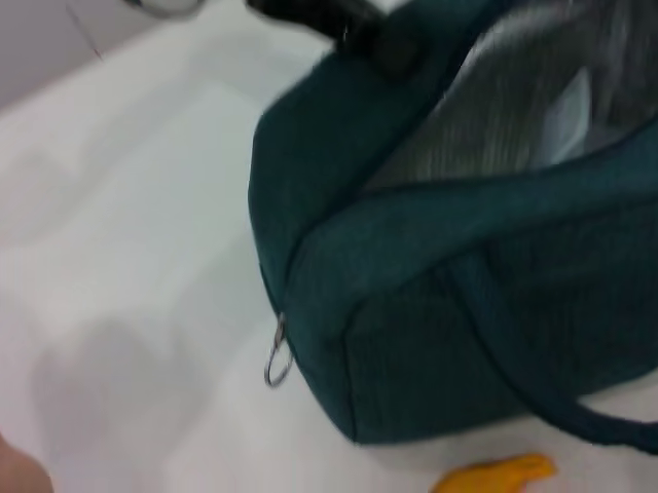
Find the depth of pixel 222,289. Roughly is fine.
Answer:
0.44m
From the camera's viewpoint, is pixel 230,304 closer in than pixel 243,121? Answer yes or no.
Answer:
yes
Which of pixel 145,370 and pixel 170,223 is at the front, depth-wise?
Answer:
pixel 145,370
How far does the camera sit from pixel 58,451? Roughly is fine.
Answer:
0.39m
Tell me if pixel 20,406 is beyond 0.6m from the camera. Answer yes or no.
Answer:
no
